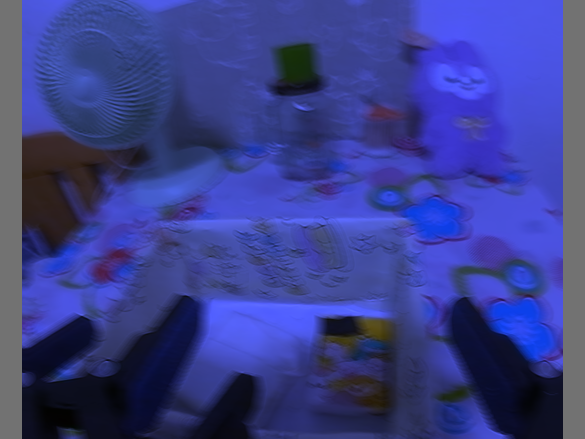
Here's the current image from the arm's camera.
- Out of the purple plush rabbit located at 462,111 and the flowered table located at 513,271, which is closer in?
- the flowered table
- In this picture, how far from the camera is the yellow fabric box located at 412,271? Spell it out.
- eighteen centimetres
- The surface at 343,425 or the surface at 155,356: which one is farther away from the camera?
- the surface at 343,425
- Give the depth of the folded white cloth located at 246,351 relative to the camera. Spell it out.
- twenty-two centimetres
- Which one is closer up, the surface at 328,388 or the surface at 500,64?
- the surface at 328,388
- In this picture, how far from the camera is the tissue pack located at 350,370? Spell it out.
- twenty centimetres
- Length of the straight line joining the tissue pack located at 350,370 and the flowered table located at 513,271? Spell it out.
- twenty centimetres
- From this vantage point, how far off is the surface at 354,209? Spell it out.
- forty centimetres
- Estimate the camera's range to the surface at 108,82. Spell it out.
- thirty-two centimetres
